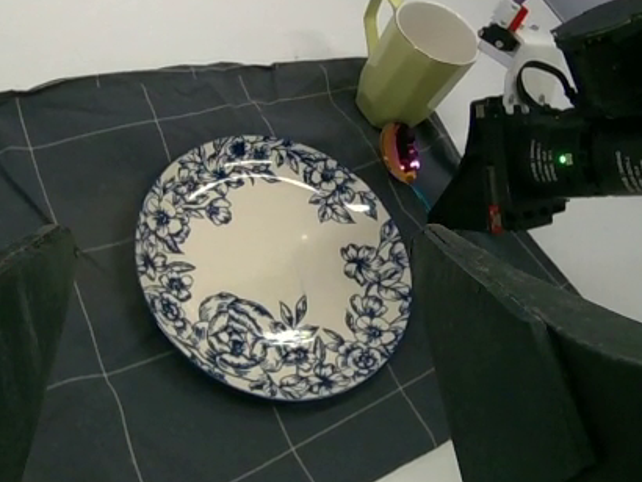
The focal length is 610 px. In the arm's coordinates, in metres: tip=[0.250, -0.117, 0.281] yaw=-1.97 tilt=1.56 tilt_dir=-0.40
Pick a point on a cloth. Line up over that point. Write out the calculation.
Cloth: pixel (146, 445)
Going straight down, the gripper lands at: (116, 469)
Gap right in the picture ≈ 0.015 m
Gap up in the picture ≈ 0.015 m
Picture right, in the arm's axes = (cos(yaw), sin(yaw)) = (cos(-1.97), sin(-1.97)) = (-0.389, -0.921)
Picture up, in the arm's axes = (-sin(yaw), cos(yaw)) = (0.921, -0.389)
Move = gap right × picture right + gap up × picture up = 0.015 × (-0.389, -0.921) + 0.015 × (0.921, -0.389) = (0.008, -0.020) m
Goal = tip + move = (0.250, -0.117) + (0.008, -0.020) = (0.258, -0.137) m
Length of the move = √(0.008² + (-0.020)²) = 0.022 m
Lined up to begin with (within 0.02 m)? 0.022 ≥ 0.02, so no
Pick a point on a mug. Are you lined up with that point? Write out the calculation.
Mug: pixel (417, 77)
Going straight down, the gripper lands at: (116, 469)
Gap right in the picture ≈ 0.200 m
Gap up in the picture ≈ 0.307 m
Picture right, in the arm's axes = (cos(yaw), sin(yaw)) = (cos(-1.97), sin(-1.97)) = (-0.389, -0.921)
Picture up, in the arm's axes = (-sin(yaw), cos(yaw)) = (0.921, -0.389)
Move = gap right × picture right + gap up × picture up = 0.200 × (-0.389, -0.921) + 0.307 × (0.921, -0.389) = (0.205, -0.304) m
Goal = tip + move = (0.250, -0.117) + (0.205, -0.304) = (0.455, -0.421) m
Length of the move = √(0.205² + (-0.304)²) = 0.367 m
Lined up (within 0.02 m)? 0.367 ≥ 0.02, so no
